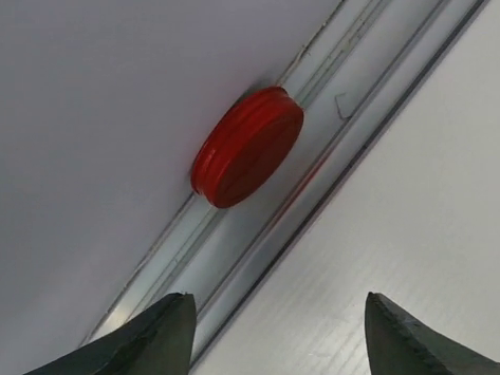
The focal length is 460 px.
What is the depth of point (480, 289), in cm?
21.9
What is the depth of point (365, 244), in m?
0.214
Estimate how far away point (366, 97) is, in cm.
23.6
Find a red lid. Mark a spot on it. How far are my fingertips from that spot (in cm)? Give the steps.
Where the fingertips would meet: pixel (278, 304), depth ≈ 14.9 cm
Red lid: pixel (250, 142), depth ≈ 19.3 cm
Forward = object depth - fingertip depth = 19.3 - 14.9 = 4.4 cm
Right of the fingertips ≈ -1.2 cm
Down from the fingertips ≈ -6.3 cm
Straight-line distance = √(forward² + right² + down²) = √(4.4² + (-1.2)² + (-6.3)²) = 7.8 cm
